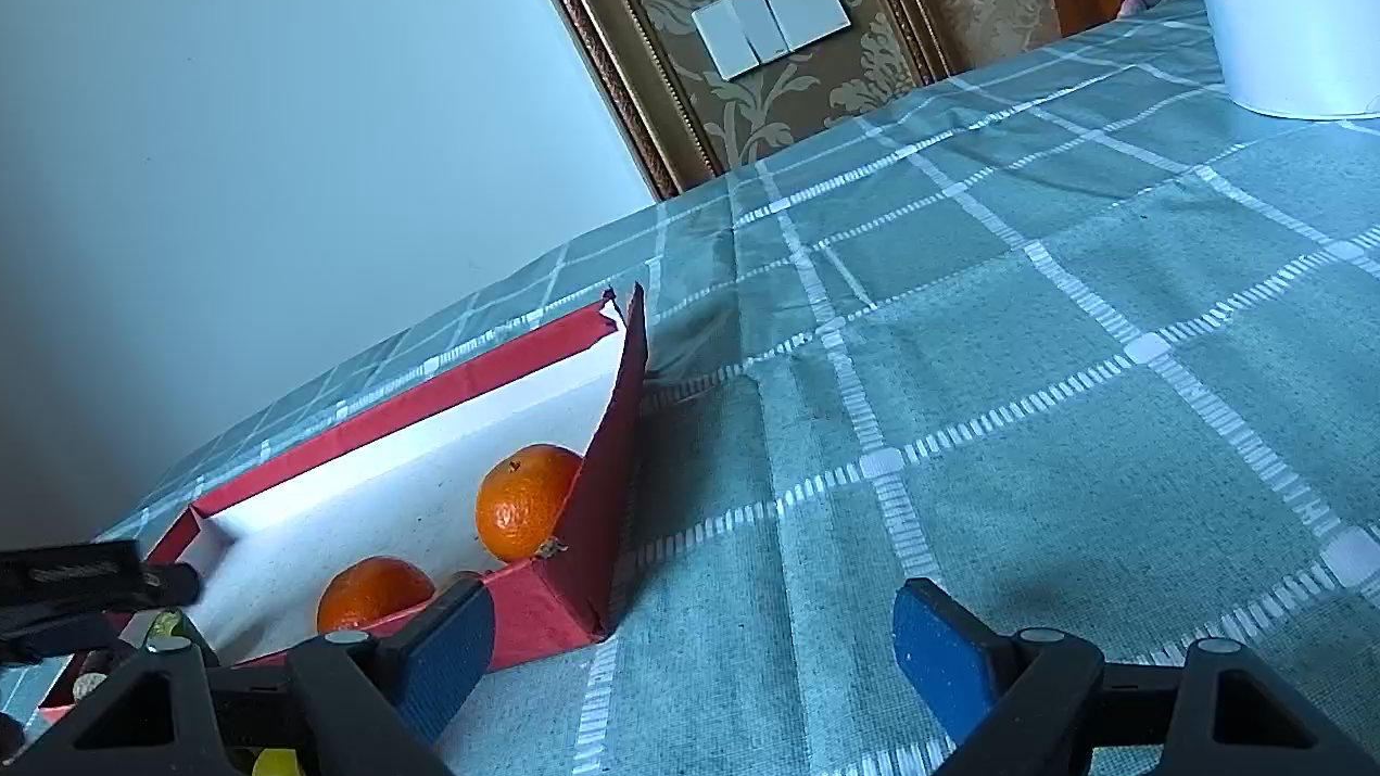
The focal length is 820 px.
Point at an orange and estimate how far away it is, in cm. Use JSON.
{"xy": [526, 491], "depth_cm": 25.2}
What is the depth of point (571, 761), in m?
0.184
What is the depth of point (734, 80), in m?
0.863
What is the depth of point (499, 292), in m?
0.670
